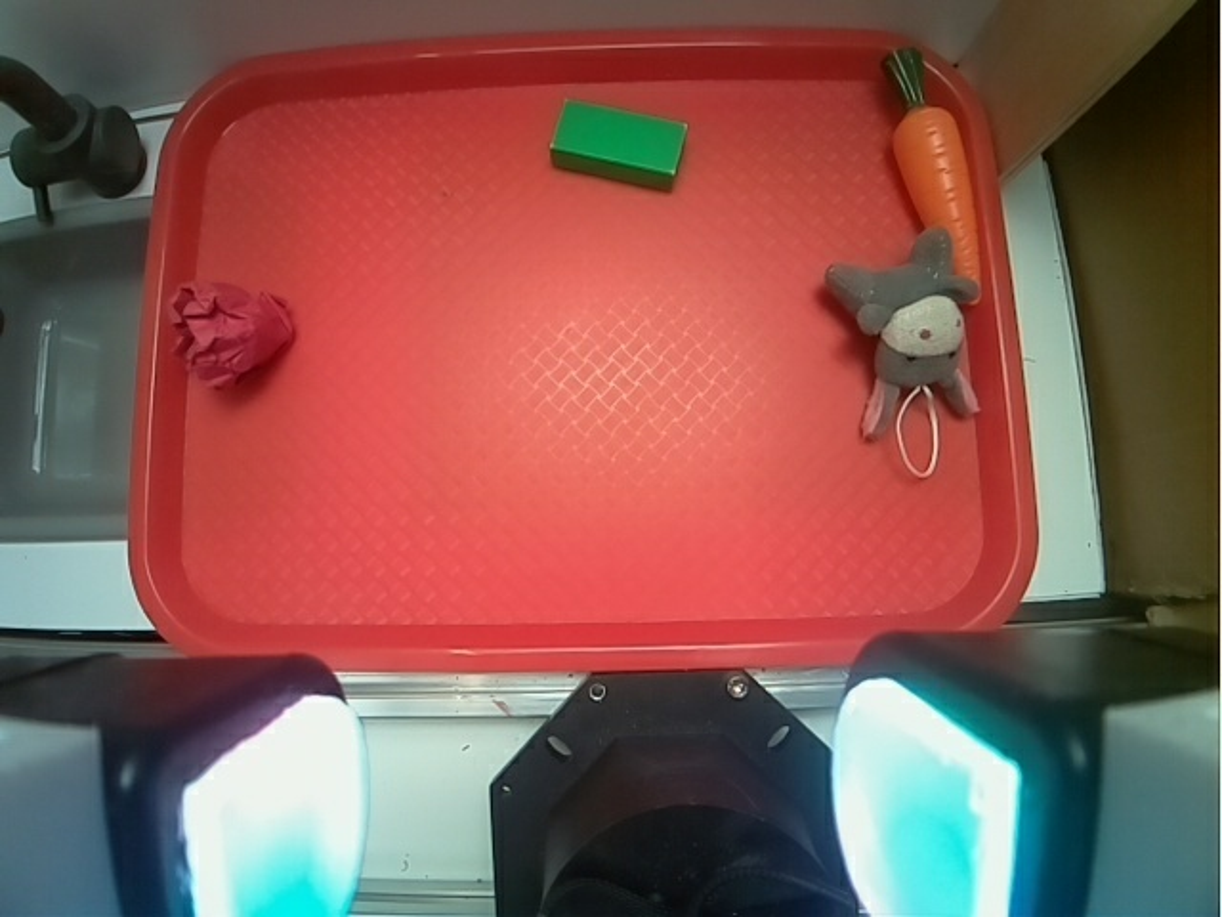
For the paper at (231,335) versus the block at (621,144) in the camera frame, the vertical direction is down.
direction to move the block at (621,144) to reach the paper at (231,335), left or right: left
